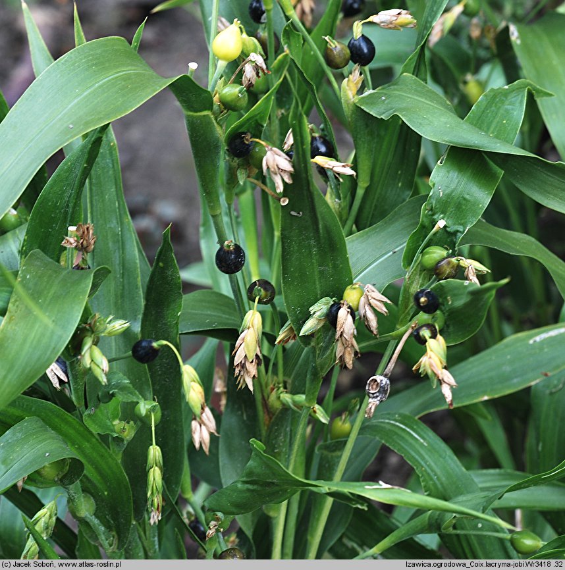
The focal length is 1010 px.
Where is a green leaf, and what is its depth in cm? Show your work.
Location: (286, 484)
Edges: (213, 495), (508, 526)
Size in pixels = √((508 - 213)² + (526 - 495)²) = 297 px
True size ≈ 8.3 cm
Distance = focal length · true size / size in pixels = 1010 · 8.3 / 297 = 28.2 cm
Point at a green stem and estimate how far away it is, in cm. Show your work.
Location: (343, 465)
Edges: (307, 557), (392, 340)
Size in pixels = √((392 - 307)² + (557 - 340)²) = 233 px
True size ≈ 7.5 cm
Distance = focal length · true size / size in pixels = 1010 · 7.5 / 233 = 32.5 cm
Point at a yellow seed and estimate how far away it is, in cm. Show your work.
Location: (228, 43)
Edges: (221, 60), (236, 20)
Size in pixels = √((236 - 221)² + (60 - 20)²) = 43 px
True size ≈ 1.1 cm
Distance = focal length · true size / size in pixels = 1010 · 1.1 / 43 = 25.8 cm
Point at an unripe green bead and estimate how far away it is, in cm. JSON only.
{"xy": [525, 542], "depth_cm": 28.6}
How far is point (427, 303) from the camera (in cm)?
27.1
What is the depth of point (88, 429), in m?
0.283
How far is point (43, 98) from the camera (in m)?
0.253
